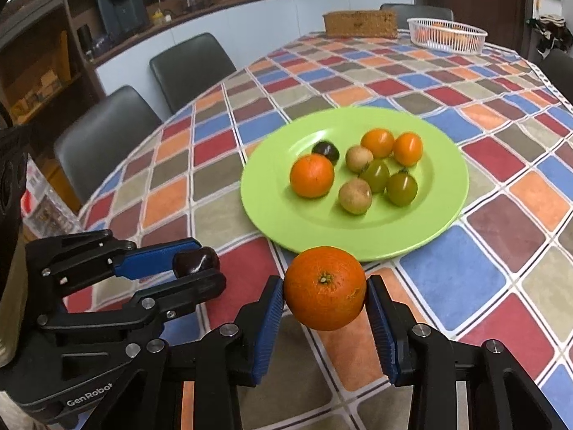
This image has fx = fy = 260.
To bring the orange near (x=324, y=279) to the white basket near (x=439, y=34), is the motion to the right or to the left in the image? right
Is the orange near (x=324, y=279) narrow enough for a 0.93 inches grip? No.
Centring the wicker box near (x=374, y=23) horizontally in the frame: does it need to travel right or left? left
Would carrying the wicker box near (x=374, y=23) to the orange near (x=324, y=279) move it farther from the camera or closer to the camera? closer
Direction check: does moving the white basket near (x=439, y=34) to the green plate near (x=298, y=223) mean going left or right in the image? left
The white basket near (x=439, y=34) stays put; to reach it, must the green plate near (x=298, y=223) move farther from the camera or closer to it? farther
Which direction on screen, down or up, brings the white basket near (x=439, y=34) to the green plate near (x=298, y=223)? down
